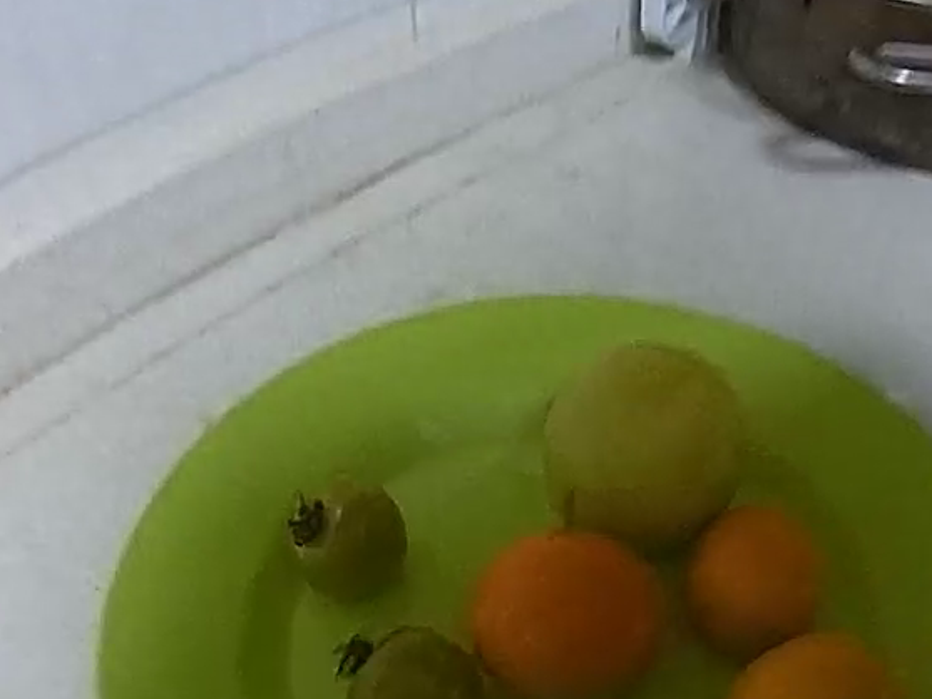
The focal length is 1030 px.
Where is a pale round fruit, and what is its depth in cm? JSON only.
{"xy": [641, 430], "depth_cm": 23.2}
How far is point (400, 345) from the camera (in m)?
0.293
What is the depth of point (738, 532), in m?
0.227
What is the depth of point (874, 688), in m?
0.199
